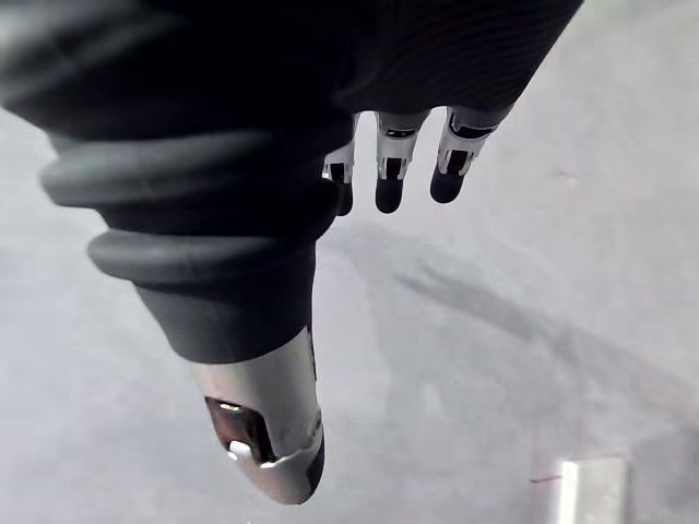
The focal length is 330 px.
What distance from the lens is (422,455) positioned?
0.22 metres

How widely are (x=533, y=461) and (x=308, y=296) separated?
0.31m

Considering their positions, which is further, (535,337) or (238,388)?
(535,337)

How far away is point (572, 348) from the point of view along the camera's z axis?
31.0cm

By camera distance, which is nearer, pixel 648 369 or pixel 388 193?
pixel 388 193

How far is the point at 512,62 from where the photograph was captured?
6.5 centimetres

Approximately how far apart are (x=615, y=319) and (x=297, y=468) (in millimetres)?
401

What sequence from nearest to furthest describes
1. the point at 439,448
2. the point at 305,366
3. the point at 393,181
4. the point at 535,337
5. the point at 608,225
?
the point at 305,366 < the point at 393,181 < the point at 439,448 < the point at 535,337 < the point at 608,225

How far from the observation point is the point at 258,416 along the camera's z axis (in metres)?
0.07

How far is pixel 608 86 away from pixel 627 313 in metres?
0.26

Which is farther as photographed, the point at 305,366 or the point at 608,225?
the point at 608,225

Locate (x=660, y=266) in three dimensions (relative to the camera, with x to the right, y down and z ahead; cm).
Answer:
(39.1, -0.9, 40.1)

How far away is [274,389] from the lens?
0.07 metres

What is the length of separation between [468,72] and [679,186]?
0.59m

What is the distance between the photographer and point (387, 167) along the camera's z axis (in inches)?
5.79

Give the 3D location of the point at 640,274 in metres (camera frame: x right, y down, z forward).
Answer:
(0.344, 0.000, 0.378)

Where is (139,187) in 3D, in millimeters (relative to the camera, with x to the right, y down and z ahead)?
(-27, -12, 45)

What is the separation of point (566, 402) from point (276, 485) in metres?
0.32

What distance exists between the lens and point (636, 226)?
0.38 metres

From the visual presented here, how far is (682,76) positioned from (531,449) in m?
0.61

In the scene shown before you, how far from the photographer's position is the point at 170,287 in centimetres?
5.4

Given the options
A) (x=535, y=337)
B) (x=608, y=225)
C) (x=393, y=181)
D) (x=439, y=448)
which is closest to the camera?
(x=393, y=181)

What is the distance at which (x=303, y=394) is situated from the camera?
0.07 m
